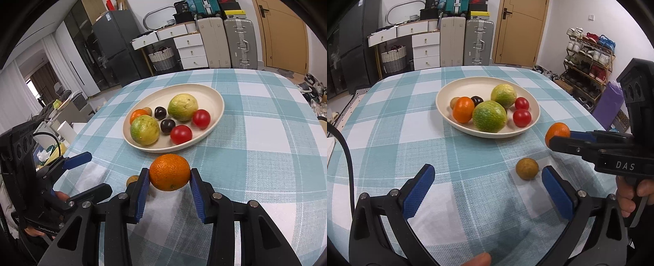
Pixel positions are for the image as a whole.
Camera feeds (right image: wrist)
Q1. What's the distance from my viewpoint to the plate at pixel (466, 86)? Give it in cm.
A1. Roughly 28.7 centimetres from the viewpoint.

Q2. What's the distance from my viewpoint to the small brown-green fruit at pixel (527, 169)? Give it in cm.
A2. Roughly 14.1 centimetres from the viewpoint.

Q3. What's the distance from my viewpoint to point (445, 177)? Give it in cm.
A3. Roughly 14.4 centimetres from the viewpoint.

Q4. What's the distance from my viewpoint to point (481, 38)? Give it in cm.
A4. Roughly 124.3 centimetres from the viewpoint.

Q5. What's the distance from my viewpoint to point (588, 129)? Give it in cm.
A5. Roughly 26.1 centimetres from the viewpoint.

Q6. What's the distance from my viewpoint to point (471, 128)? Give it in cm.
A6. Roughly 20.3 centimetres from the viewpoint.

